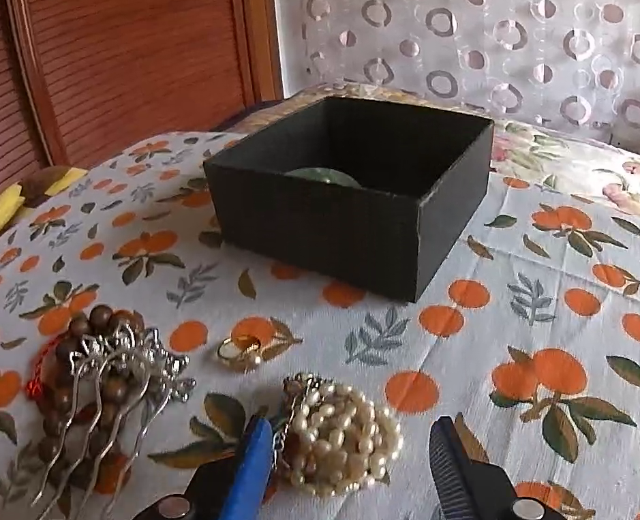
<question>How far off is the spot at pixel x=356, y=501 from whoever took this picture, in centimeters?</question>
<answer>Its depth is about 12.5cm.</answer>
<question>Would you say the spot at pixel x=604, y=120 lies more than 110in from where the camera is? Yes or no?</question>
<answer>No</answer>
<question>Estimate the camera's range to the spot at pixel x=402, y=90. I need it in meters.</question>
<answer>Somewhere near 2.003m.</answer>
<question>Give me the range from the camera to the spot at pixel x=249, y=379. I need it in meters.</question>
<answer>0.173m or so.</answer>
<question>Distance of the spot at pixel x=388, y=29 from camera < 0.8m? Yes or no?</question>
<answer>No</answer>
